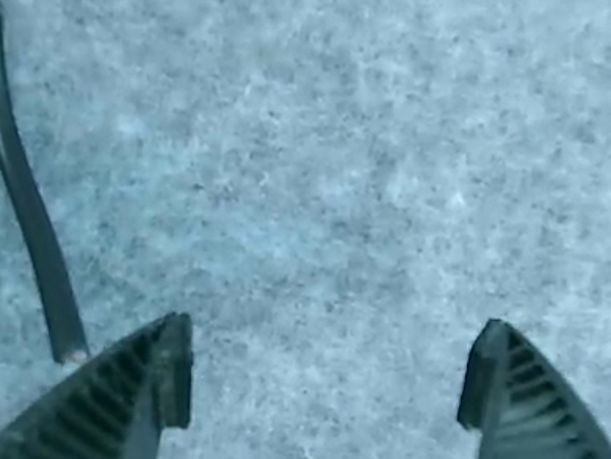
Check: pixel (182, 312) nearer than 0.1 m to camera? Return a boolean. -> false
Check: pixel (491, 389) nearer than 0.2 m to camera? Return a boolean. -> true
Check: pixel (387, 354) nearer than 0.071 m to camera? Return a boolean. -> false
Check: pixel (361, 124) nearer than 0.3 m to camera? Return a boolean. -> true
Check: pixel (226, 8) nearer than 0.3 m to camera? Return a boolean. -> true
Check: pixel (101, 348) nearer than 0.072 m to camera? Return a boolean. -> false
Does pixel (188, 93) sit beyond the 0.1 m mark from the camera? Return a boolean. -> true
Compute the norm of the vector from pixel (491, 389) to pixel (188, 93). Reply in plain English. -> The distance separating pixel (491, 389) and pixel (188, 93) is roughly 0.07 m.
